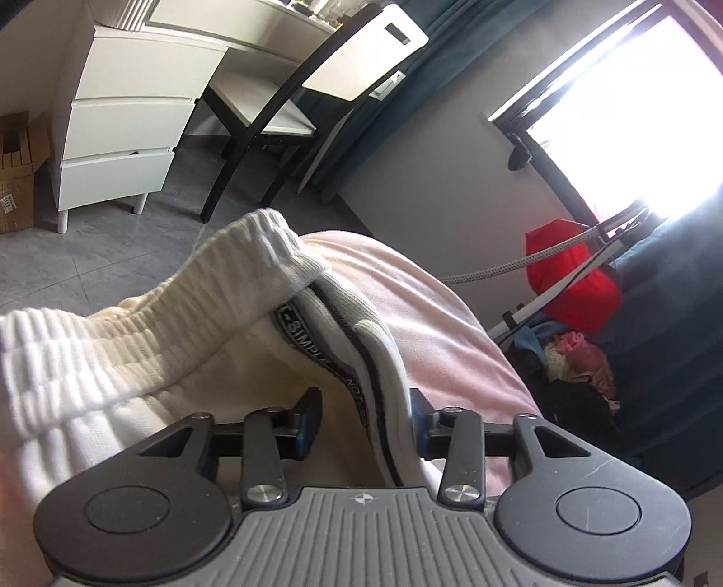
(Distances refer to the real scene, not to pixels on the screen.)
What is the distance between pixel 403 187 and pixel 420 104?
0.399 m

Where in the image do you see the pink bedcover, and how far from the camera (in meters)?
(434, 325), 0.350 meters

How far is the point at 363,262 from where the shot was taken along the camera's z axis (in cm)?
35.5

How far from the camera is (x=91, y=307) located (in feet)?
2.177

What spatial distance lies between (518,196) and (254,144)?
1028 mm

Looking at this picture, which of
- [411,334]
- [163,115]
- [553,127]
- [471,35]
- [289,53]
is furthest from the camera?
[553,127]

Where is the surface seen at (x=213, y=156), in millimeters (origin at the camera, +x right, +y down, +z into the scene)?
(-657, -689, 1246)

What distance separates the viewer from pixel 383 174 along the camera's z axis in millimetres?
1484

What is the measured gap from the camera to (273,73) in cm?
102.6

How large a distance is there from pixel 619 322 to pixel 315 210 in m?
1.436

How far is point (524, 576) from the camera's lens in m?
0.037

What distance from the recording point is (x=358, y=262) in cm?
34.7

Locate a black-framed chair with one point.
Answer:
(271,123)

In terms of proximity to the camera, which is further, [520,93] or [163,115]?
[520,93]

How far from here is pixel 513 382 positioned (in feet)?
1.287

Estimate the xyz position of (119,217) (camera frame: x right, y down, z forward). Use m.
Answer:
(-0.775, -0.306, 0.827)

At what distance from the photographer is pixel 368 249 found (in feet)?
1.245

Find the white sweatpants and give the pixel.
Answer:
(136,361)

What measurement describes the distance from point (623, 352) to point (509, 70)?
1291 mm
